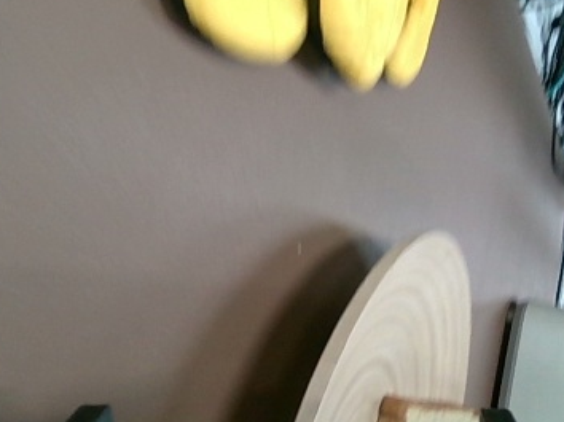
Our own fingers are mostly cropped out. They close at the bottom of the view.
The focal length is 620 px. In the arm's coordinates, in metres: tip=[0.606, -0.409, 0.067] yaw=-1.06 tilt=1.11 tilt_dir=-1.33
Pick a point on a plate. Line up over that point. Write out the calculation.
Plate: at (413, 322)
Going straight down, the gripper lands at: (106, 353)
Gap right in the picture ≈ 0.196 m
Gap up in the picture ≈ -0.087 m, after correcting for the viewing angle (in raw pixels, the point is above the landing spot)
Picture right, in the arm's axes = (cos(yaw), sin(yaw)) = (cos(-1.06), sin(-1.06)) = (0.489, -0.872)
Picture up, in the arm's axes = (-sin(yaw), cos(yaw)) = (0.872, 0.489)
Move = gap right * picture right + gap up * picture up = 0.196 * (0.489, -0.872) + (-0.087) * (0.872, 0.489) = (0.020, -0.213) m
Goal = tip + move = (0.606, -0.409) + (0.020, -0.213) = (0.626, -0.622) m
Length of the move = sqrt(0.020^2 + (-0.213)^2) = 0.214 m
Lined up to begin with (within 0.02 m)? 0.214 >= 0.02, so no
